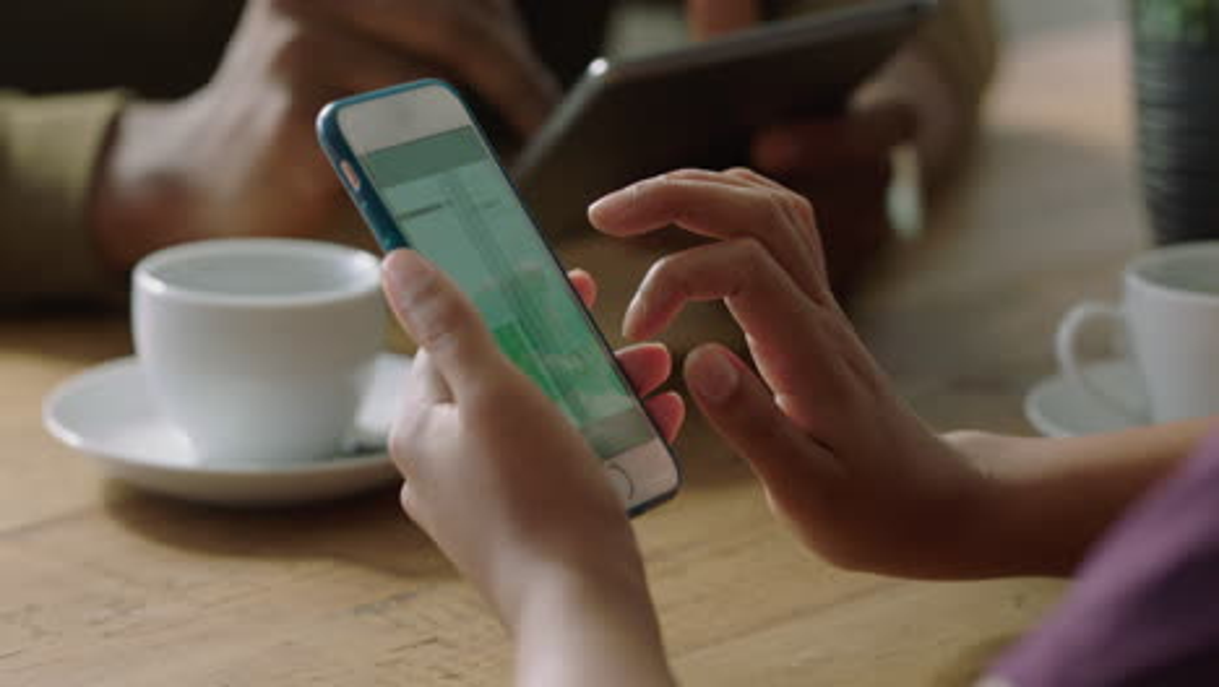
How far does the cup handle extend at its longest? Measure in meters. 0.048 m
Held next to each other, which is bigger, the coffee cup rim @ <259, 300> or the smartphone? The smartphone
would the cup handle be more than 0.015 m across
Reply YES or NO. YES
